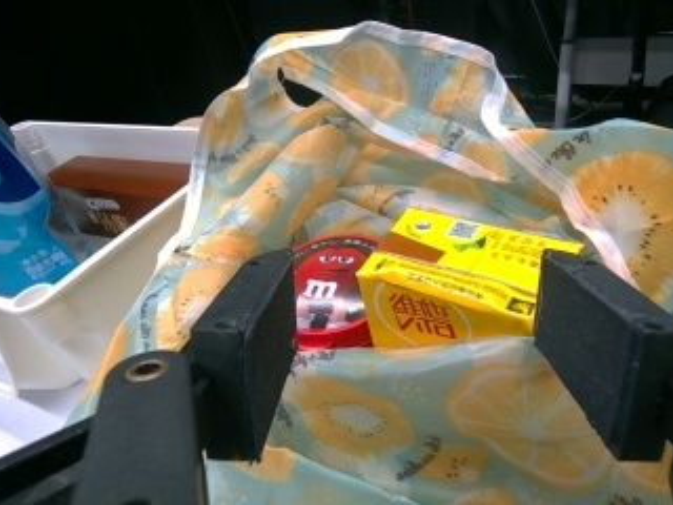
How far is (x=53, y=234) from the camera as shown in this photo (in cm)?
36.7

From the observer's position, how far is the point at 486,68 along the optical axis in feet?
0.677

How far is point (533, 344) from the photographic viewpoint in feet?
0.365

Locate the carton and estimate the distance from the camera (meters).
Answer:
(459,285), 0.134 meters

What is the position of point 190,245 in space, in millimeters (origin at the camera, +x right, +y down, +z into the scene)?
(-72, -4, 236)

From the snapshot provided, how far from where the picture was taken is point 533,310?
4.49 inches

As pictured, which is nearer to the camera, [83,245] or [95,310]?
[95,310]

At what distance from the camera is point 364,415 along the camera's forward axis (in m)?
0.164

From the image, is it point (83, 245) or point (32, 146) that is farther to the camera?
point (32, 146)

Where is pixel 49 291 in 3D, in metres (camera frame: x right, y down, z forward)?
(-0.135, 0.018, 0.228)

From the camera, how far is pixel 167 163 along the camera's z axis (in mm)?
392

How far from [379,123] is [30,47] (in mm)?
1376

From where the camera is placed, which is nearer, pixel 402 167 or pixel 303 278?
pixel 303 278

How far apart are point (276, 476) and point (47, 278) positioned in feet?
0.968

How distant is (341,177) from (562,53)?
1.488 meters

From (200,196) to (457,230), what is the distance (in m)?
0.158

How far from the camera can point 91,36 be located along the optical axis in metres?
1.408

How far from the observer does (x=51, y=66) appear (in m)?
1.306
